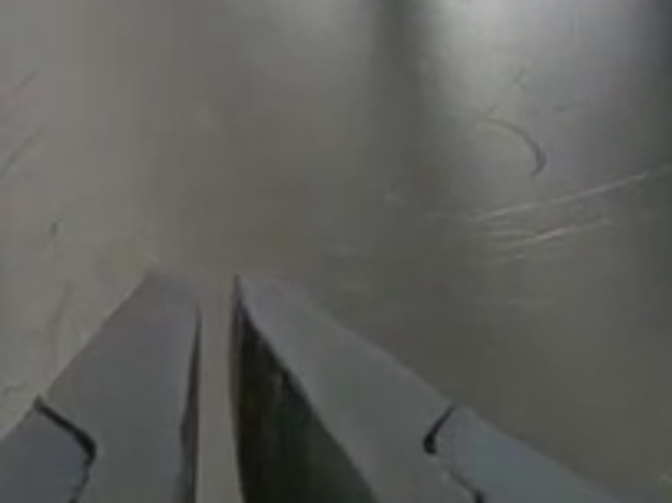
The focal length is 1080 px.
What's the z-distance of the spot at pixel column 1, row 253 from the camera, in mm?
Maybe 300 mm.
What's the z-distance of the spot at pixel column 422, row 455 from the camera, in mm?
Maybe 71 mm.
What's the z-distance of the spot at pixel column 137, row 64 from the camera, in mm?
Maybe 382 mm.
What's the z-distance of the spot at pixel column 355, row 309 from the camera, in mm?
Maybe 280 mm.
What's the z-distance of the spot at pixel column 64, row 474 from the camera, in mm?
Maybe 64 mm.
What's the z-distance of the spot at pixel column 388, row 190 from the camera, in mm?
Maybe 319 mm.
